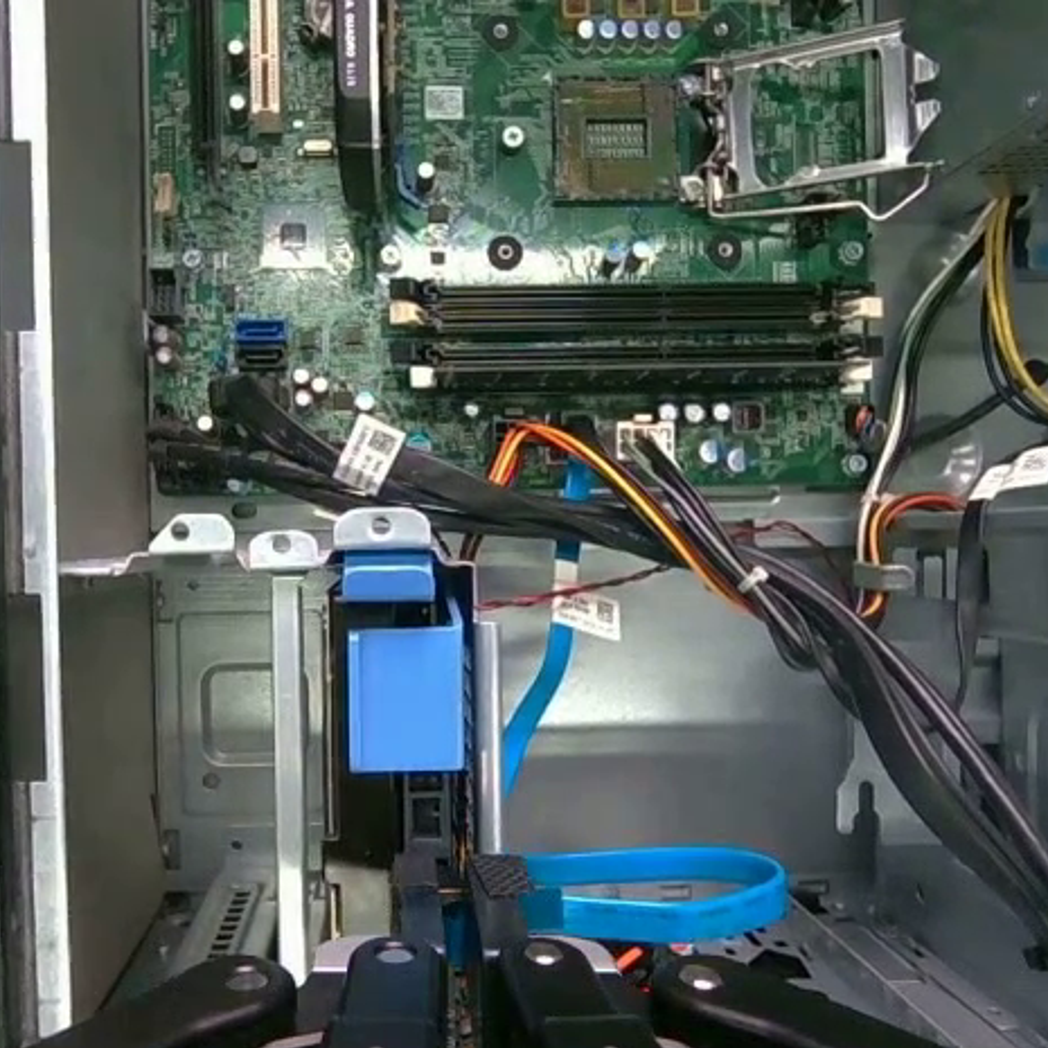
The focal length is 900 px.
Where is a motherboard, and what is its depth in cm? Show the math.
Position in the image: (433, 224)
Edge pixels: (149, 244), (868, 244)
Span in the image = 868 - 149 = 719 px
True span ≈ 24.5 cm
Distance from the camera = focal length * true span / span in the image = 900 * 24.5 / 719 = 30.7 cm
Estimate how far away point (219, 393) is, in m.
0.261
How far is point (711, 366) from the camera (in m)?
0.278
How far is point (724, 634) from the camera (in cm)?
32.5
